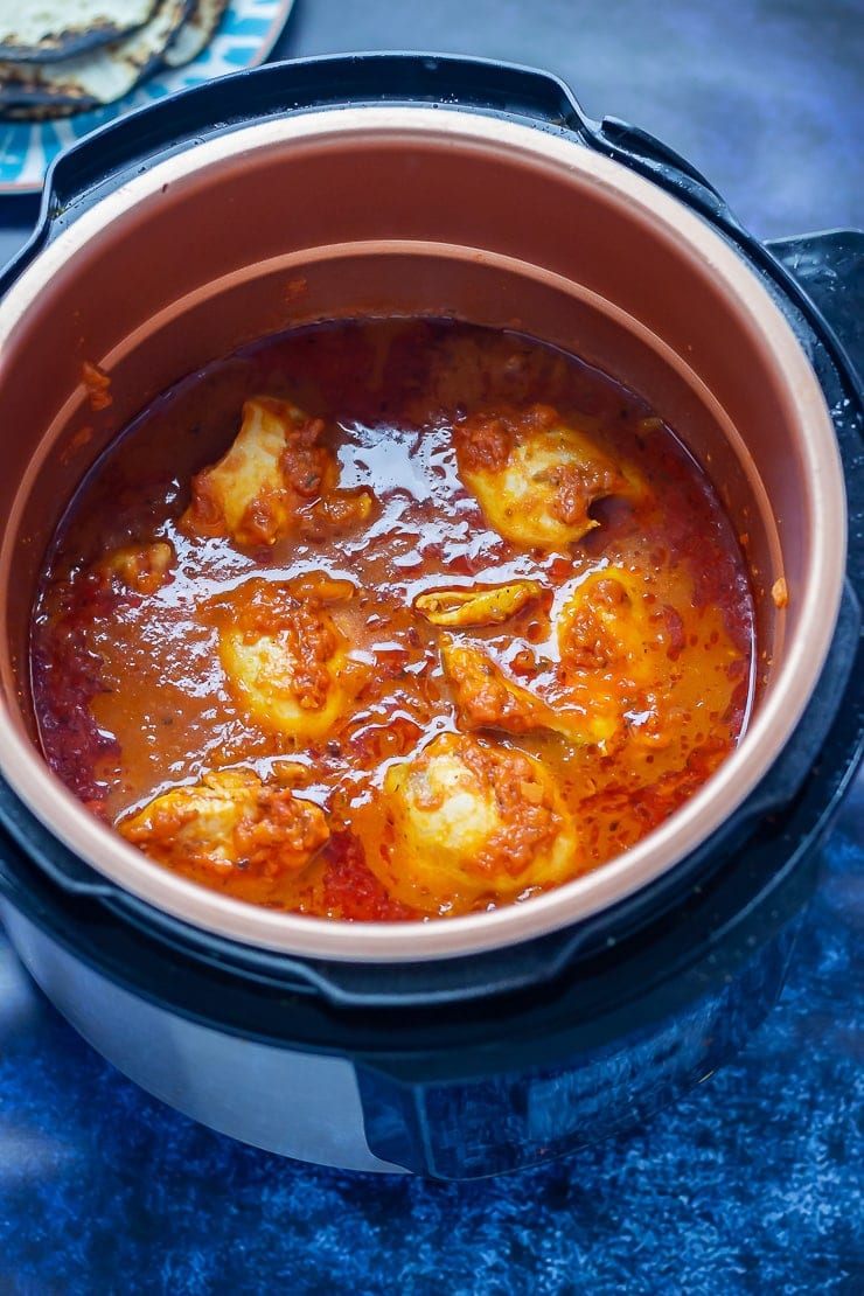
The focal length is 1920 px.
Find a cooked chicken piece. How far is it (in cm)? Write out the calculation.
Position in the image: (229, 827)
Endpoints: (118, 824), (328, 829)
Span in pixels = √((328 − 118)² + (829 − 824)²) = 210 px
True span ≈ 6.0 cm
Distance = focal length × true span ÷ span in pixels = 1920 × 6.0 ÷ 210 = 54.9 cm
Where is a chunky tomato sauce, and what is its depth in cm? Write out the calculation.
Position in the image: (394, 622)
Endpoints: (32, 653), (746, 597)
Span in pixels = √((746 − 32)² + (653 − 597)²) = 716 px
True span ≈ 22.0 cm
Distance = focal length × true span ÷ span in pixels = 1920 × 22.0 ÷ 716 = 59.0 cm
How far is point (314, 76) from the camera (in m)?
0.561
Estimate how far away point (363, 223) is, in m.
0.594
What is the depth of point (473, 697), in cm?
57.0
